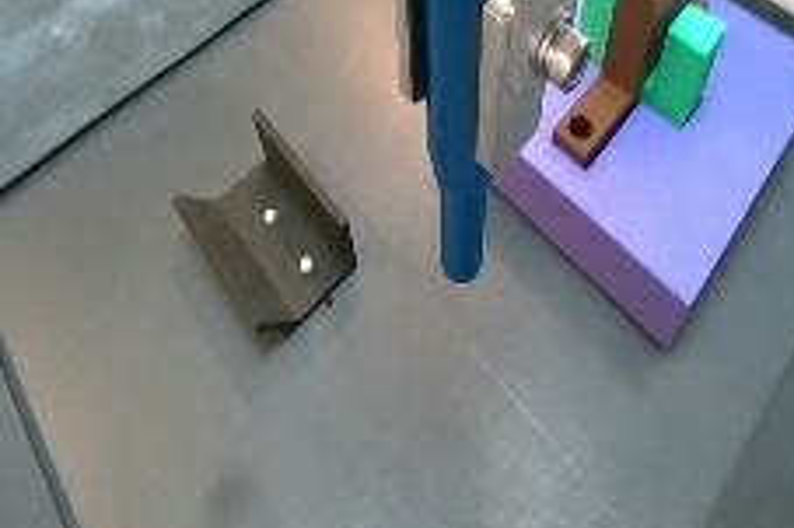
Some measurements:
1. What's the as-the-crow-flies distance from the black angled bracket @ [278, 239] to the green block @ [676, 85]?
About 32.3 centimeters.
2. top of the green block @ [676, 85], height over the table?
About 10.9 centimeters.
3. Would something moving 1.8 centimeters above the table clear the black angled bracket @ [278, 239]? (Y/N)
N.
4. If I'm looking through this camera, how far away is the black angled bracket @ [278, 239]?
About 44.5 centimeters.
